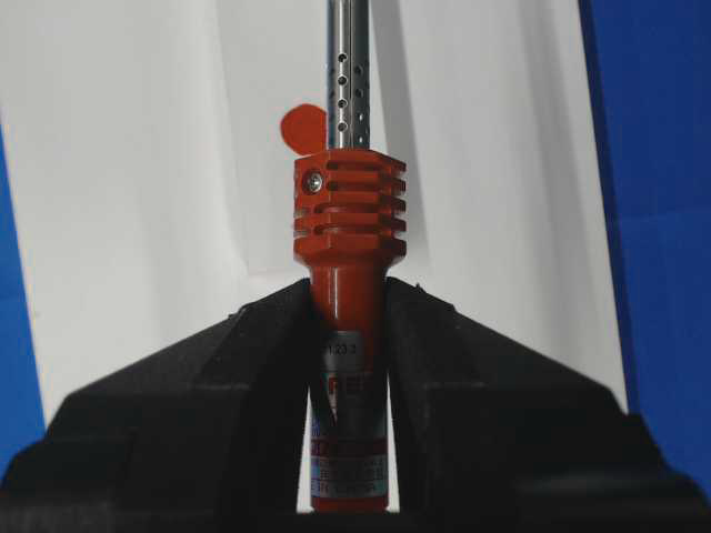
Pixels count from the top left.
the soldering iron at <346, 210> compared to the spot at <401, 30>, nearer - the soldering iron at <346, 210>
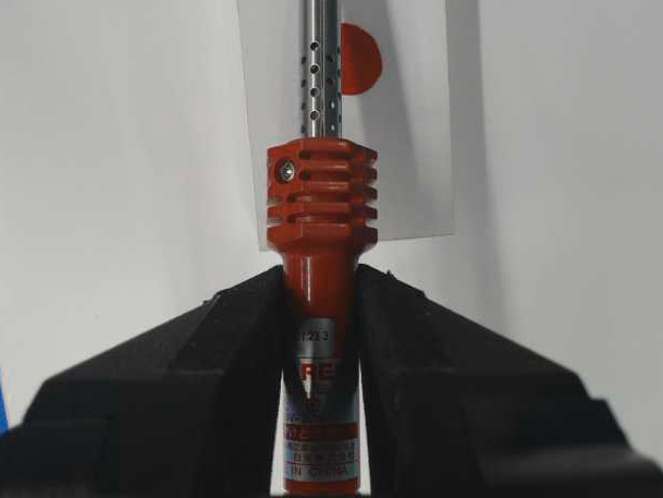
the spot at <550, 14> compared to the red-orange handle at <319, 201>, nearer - the red-orange handle at <319, 201>
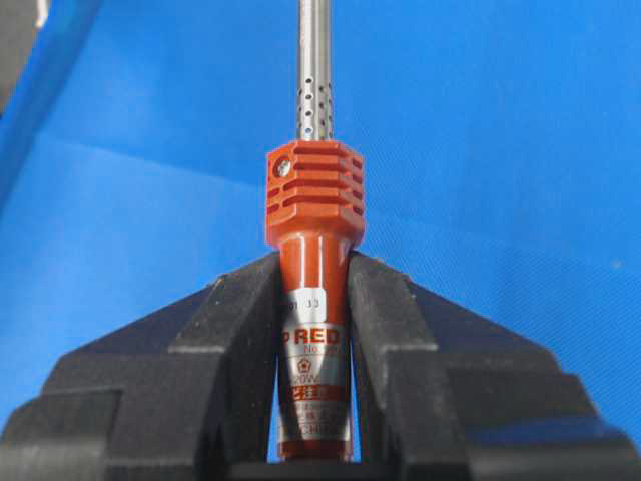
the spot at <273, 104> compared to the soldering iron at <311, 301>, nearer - the soldering iron at <311, 301>
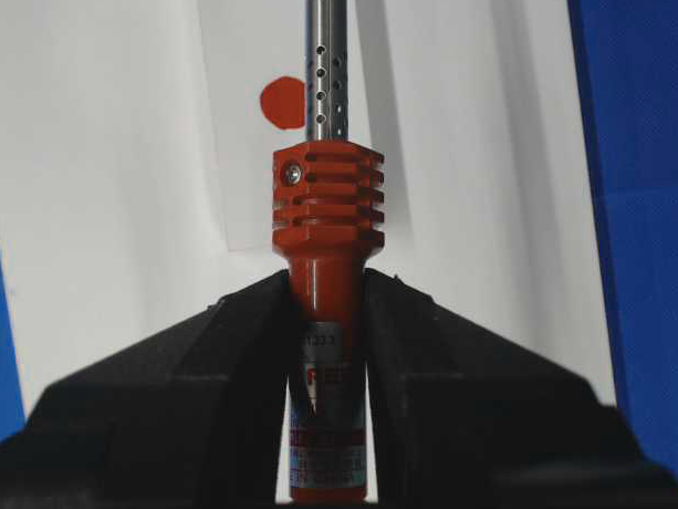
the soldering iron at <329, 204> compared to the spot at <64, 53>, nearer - the soldering iron at <329, 204>
